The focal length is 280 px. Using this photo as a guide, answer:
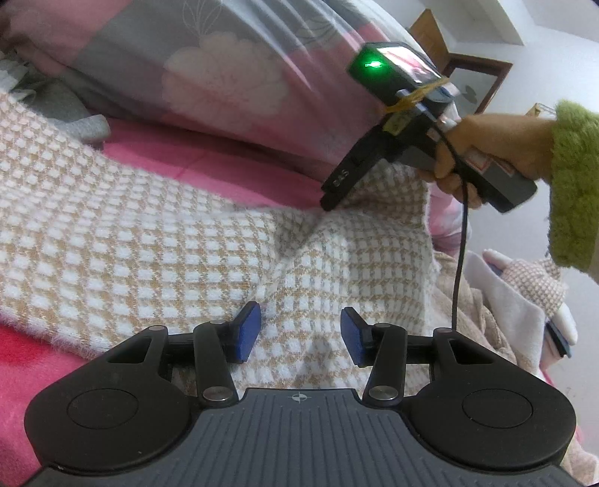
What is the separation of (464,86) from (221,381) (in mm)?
2694

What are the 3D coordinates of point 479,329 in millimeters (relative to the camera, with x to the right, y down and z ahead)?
(226, 105, 291)

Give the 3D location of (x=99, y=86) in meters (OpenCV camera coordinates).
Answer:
(-0.186, -0.147, 0.176)

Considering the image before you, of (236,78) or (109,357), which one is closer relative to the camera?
(109,357)

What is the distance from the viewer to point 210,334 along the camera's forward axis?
87mm

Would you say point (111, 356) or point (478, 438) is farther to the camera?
point (111, 356)

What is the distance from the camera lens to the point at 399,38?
251mm

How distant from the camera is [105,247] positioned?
0.105 meters

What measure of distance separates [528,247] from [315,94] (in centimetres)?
145.3

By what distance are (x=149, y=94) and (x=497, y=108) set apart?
83.12 inches

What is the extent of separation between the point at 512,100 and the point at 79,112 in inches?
85.62

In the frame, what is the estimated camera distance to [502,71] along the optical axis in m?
1.391

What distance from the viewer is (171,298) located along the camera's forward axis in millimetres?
110

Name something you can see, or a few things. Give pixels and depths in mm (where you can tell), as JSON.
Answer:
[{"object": "fuzzy green sleeve", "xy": [573, 187]}, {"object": "black cable", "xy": [460, 263]}, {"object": "tan-and-white checked garment", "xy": [149, 239], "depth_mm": 129}, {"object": "floral duvet", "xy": [224, 67], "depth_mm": 199}, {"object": "pink bed sheet", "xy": [210, 157], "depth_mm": 276}]

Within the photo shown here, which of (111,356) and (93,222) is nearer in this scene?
(111,356)

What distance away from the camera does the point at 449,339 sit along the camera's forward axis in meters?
0.080

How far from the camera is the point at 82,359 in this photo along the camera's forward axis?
6.8 cm

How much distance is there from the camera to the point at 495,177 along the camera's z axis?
0.520ft
